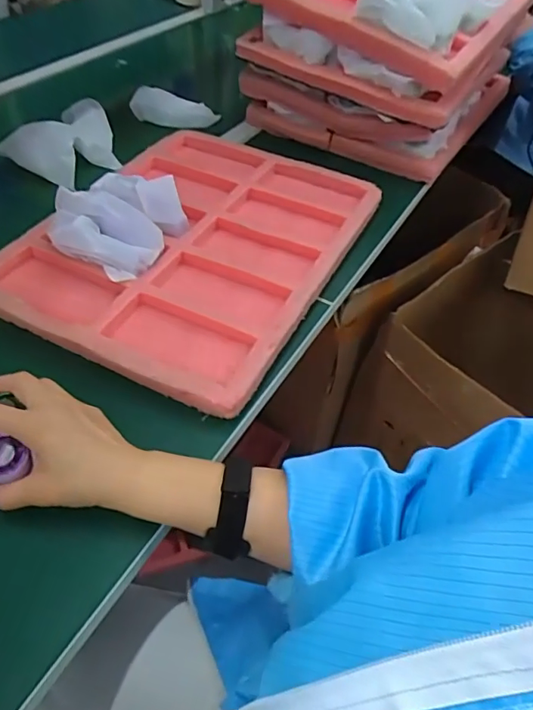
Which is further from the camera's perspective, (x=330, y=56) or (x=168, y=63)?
(x=168, y=63)

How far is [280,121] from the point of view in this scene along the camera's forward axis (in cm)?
82.4

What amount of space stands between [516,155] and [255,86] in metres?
0.74

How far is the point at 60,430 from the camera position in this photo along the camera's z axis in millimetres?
381

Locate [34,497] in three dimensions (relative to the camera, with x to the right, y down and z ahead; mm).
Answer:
(-176, 108, 380)

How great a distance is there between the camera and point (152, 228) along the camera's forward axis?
1.761ft

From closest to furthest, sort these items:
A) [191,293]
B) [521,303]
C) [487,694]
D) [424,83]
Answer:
1. [487,694]
2. [191,293]
3. [424,83]
4. [521,303]

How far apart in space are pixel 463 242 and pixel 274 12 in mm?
585

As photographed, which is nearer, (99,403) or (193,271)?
(99,403)

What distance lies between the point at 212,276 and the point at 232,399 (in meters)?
0.18

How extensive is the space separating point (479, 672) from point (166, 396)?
1.188 ft

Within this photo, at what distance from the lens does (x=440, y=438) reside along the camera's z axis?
987 millimetres

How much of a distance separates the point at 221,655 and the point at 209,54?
4.203 ft

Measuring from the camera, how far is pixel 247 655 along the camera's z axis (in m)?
0.42

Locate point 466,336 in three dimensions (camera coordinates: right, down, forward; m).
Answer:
(0.477, -0.044, 1.220)

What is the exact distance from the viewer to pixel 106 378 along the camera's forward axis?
19.45 inches

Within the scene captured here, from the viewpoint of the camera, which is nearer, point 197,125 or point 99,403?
point 99,403

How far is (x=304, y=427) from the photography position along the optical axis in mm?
1111

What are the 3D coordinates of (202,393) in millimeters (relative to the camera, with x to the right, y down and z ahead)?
(-57, 34, 453)

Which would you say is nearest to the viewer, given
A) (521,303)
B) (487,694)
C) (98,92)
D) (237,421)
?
(487,694)

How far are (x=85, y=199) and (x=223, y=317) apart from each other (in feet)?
0.66

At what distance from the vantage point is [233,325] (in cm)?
51.1

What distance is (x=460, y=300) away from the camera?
120.9 cm
